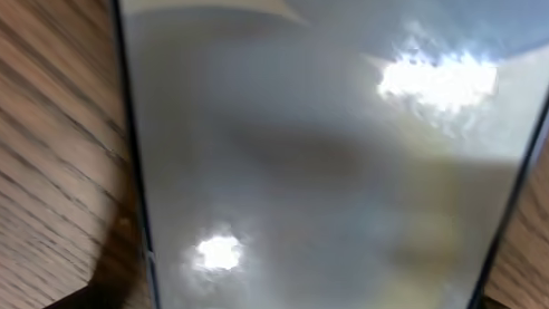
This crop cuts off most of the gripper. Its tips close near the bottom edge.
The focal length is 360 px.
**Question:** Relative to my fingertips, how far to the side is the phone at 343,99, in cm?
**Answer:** right 1.1 cm

